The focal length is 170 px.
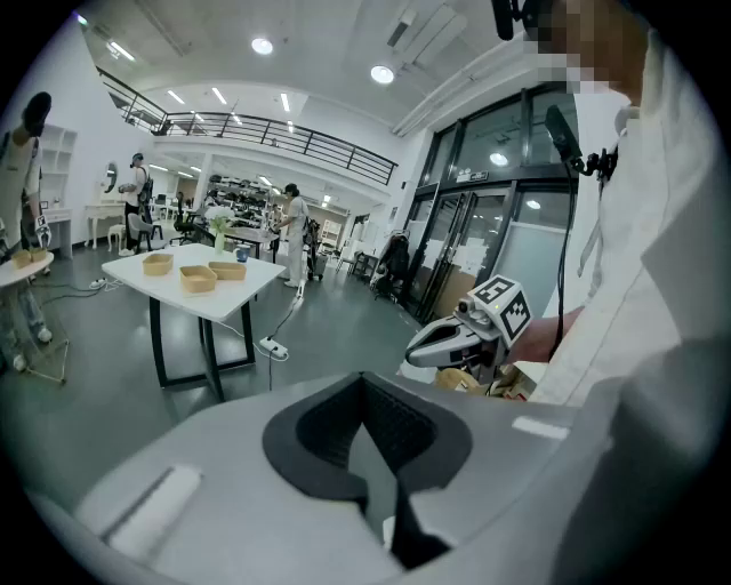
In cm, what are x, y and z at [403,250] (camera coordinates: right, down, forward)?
(84.4, -71.9, 320.0)

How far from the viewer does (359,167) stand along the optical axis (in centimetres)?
407.2

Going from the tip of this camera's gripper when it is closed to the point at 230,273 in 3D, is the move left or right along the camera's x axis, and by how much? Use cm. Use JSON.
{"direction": "left", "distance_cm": 54.8}

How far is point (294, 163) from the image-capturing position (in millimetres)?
3704

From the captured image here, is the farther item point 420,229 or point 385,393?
point 420,229

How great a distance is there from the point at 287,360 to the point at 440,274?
2540 mm

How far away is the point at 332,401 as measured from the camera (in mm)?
75

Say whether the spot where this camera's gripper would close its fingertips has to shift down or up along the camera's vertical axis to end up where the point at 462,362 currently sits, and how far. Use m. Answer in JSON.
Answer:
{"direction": "down", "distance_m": 0.052}

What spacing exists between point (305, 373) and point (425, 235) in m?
3.13

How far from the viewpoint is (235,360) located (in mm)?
1009

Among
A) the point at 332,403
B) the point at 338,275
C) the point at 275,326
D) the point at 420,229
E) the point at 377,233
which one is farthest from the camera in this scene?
the point at 377,233

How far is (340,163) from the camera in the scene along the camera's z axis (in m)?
4.03

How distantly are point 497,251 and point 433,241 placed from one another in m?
1.34

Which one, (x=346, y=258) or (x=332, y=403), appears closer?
(x=332, y=403)

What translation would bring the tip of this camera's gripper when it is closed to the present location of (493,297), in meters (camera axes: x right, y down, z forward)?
(0.177, -0.040, 0.092)

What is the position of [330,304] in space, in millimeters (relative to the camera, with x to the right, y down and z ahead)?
(-438, 247, 2554)

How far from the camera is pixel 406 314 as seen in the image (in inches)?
123.19

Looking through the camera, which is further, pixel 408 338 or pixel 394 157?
pixel 394 157

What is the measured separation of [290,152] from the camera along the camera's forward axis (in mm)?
3520

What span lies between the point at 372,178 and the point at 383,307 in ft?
11.91

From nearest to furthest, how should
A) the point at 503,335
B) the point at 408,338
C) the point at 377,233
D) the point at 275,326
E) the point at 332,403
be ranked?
the point at 332,403 < the point at 503,335 < the point at 275,326 < the point at 408,338 < the point at 377,233

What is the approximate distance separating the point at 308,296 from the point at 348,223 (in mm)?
3370

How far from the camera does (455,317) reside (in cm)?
26.3

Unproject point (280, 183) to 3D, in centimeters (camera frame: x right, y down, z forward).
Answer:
(-226.9, -300.6, 422.4)

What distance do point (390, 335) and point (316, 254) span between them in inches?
78.42

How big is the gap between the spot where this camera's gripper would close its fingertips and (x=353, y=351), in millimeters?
1693

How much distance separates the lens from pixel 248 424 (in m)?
0.05
